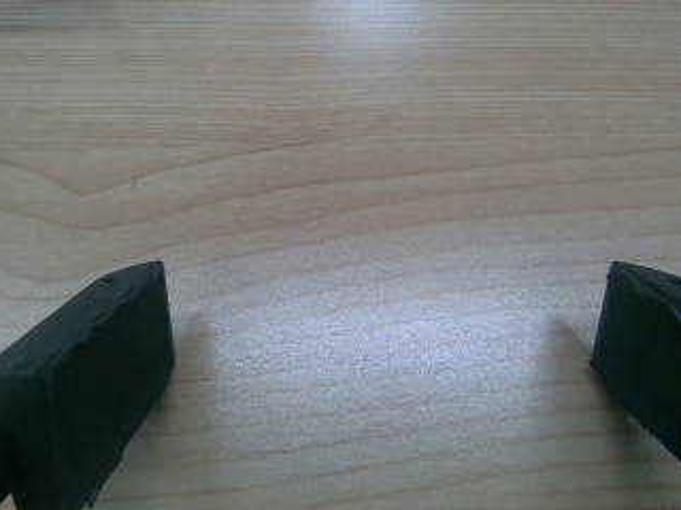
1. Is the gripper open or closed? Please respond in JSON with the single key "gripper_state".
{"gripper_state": "open"}
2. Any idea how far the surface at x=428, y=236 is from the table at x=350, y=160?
3.4 cm
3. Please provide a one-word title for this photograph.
Woodgrain
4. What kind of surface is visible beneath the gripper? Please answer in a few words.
A light surface with wood grain
